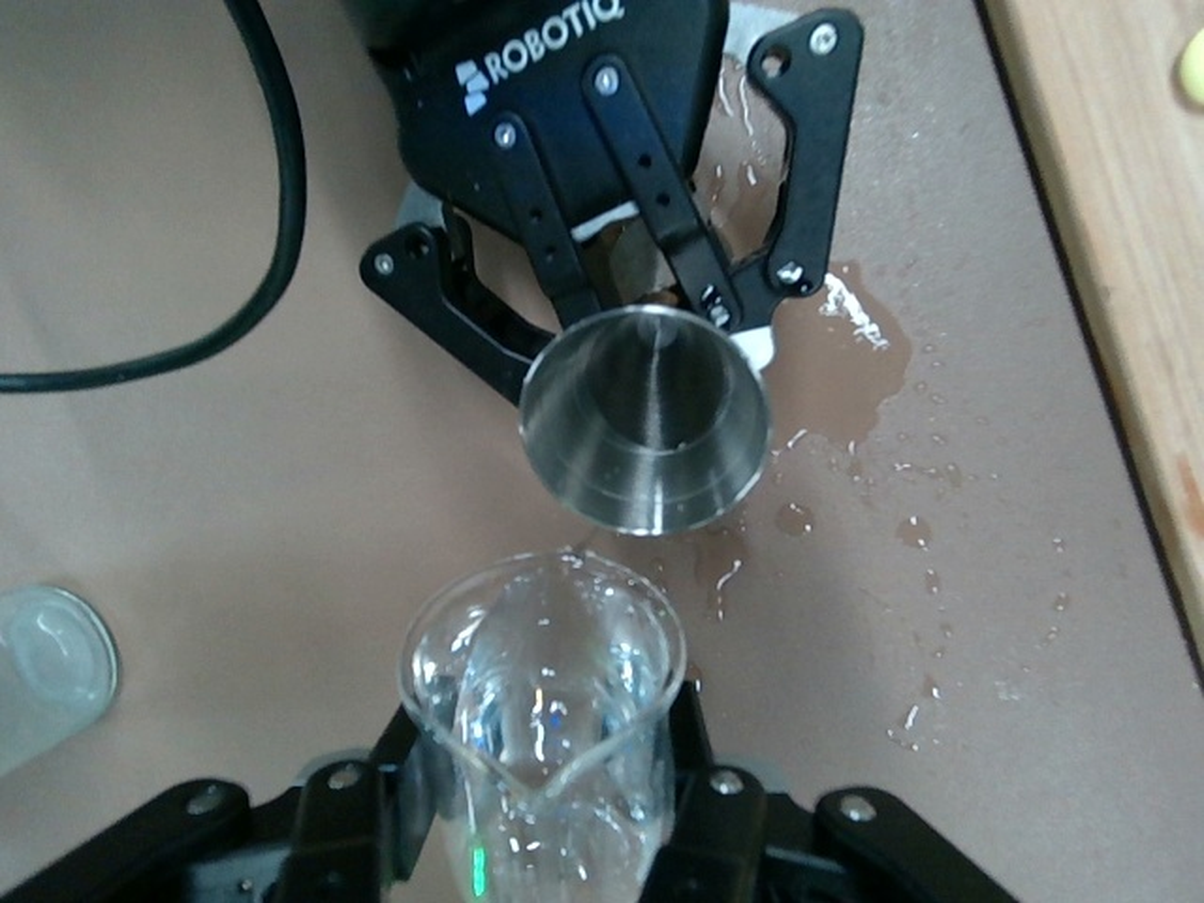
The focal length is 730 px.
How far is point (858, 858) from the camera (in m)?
0.098
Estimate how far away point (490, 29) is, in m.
0.135
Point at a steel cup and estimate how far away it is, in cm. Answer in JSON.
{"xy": [646, 420], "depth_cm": 15.6}
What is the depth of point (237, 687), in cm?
32.0
